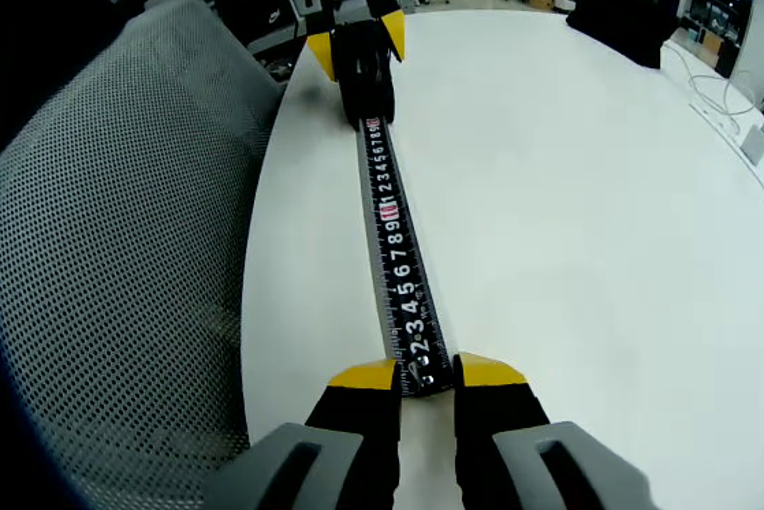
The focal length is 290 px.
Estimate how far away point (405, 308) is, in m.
0.138
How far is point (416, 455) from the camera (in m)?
0.102
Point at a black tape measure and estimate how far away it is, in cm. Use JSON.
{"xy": [410, 323], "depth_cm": 13.3}
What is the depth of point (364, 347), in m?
0.136
